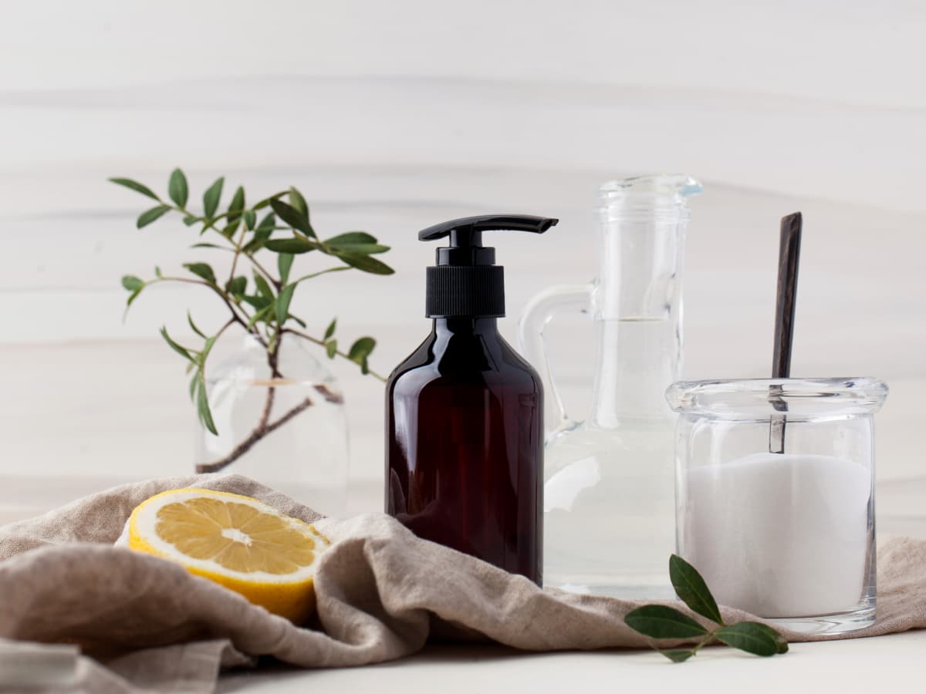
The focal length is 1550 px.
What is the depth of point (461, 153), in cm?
98.1
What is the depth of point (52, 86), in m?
1.01
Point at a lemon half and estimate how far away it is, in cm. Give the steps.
Position in the image: (234, 546)
Opposite edges: (136, 507), (314, 575)
Apparent span = √((314 − 136)² + (575 − 507)²) = 191 px
Physical span ≈ 7.0 cm
Distance = focal length × physical span / apparent span = 1550 × 7.0 / 191 = 56.8 cm
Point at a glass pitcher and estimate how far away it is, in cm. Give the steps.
Position in the image: (626, 401)
Opposite edges: (597, 593), (638, 179)
Apparent span = √((638 − 597)² + (593 − 179)²) = 416 px
Physical span ≈ 17.2 cm
Distance = focal length × physical span / apparent span = 1550 × 17.2 / 416 = 64.1 cm
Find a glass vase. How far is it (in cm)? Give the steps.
Position in the image: (278, 422)
Opposite edges: (232, 352), (339, 513)
Apparent span = √((339 − 232)² + (513 − 352)²) = 193 px
Physical span ≈ 9.3 cm
Distance = focal length × physical span / apparent span = 1550 × 9.3 / 193 = 74.7 cm
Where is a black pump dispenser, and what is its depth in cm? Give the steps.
Position in the image: (468, 412)
Opposite edges: (463, 220), (474, 556)
Apparent span = √((474 − 463)² + (556 − 220)²) = 336 px
Physical span ≈ 12.8 cm
Distance = focal length × physical span / apparent span = 1550 × 12.8 / 336 = 59.0 cm
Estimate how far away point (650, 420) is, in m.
0.64
